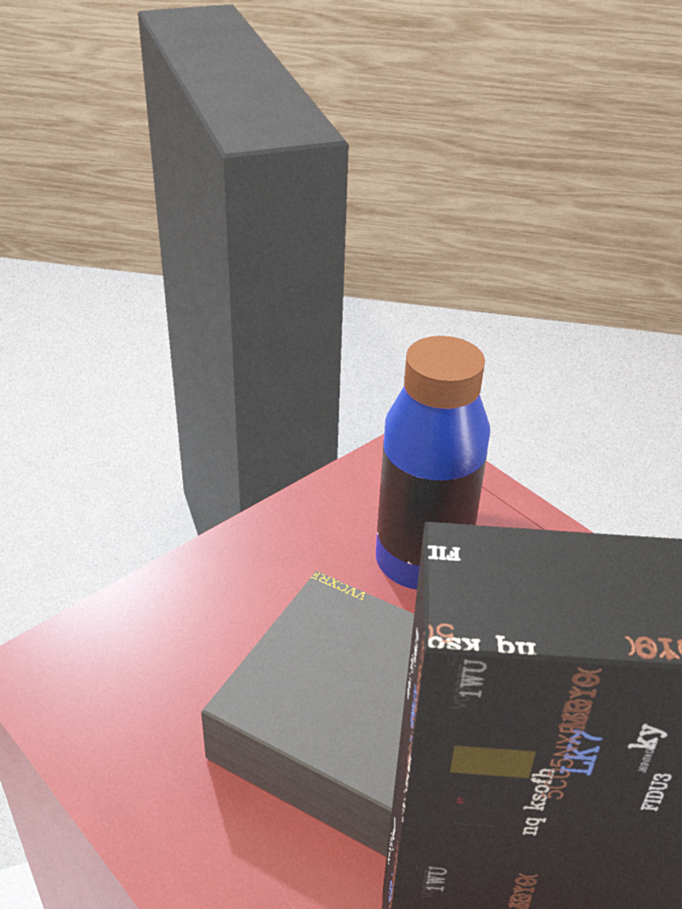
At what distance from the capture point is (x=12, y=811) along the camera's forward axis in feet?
1.50

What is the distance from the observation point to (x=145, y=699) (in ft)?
1.28

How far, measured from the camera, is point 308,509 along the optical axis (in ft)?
1.55

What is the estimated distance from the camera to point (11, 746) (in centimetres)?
38.5

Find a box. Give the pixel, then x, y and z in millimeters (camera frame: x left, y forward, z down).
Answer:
[321, 708], at (7, 353, 89)

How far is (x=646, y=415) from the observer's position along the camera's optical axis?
2.57 m

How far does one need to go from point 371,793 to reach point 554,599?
14.9cm

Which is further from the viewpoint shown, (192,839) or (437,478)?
(437,478)

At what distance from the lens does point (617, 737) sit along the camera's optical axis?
211 mm

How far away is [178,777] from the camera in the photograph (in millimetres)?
364

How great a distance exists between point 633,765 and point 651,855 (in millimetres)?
38

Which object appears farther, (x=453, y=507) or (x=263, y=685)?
(x=453, y=507)

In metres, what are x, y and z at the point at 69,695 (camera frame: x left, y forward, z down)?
(0.104, 0.390, 0.093)

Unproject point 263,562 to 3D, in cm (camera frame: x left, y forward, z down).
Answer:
(3.4, 44.7, 4.8)

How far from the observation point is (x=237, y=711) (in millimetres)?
351

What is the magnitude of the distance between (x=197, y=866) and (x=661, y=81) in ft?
8.15

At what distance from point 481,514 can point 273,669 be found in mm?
150

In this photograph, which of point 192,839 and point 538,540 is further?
point 192,839
